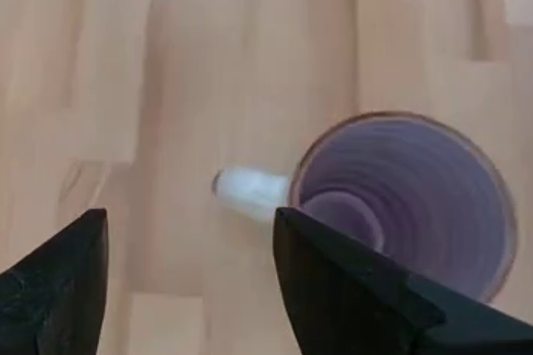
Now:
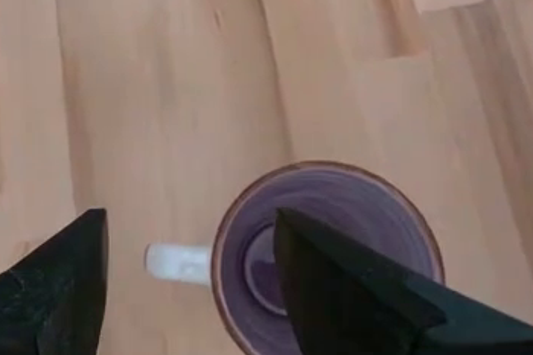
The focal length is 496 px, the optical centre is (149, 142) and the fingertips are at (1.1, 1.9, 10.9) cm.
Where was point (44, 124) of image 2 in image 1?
[124, 51]
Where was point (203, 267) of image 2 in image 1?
[276, 198]
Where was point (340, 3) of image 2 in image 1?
[431, 0]
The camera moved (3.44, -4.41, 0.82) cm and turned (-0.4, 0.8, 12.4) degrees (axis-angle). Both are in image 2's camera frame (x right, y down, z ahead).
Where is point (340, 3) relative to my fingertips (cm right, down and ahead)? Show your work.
Match in image 1: (431, 0)
Lens distortion: small
With the camera's turn undone = (431, 0) rotated by (0.4, -0.8, -12.4) degrees = (386, -59)
Shift in y = -59 − 3 = -62 px
Pixels from centre = -59 − 142 = -201 px
Depth = (focal length × move down − pixels from centre × move ahead) ÷ shift = (496 × (-4.41) − (-201) × 0.82) ÷ (-62) = (-2187.36 − (-164.82)) ÷ (-62) = -2022.54 ÷ (-62) = 32.6 cm
Right of the camera = (x − centre x) × depth ÷ focal length = (340 − 149) × 32.6 ÷ 496 = 12.6 cm
Down from the camera = (y − centre y) × depth ÷ focal length = (3 − 142) × 32.6 ÷ 496 = -9.1 cm
Offset = (right, down, depth) − fingertips = (12.6, -9.1, 32.6) − (1.1, 1.9, 10.9) = (11.5, -11.0, 21.7) cm
Between the fingers? no
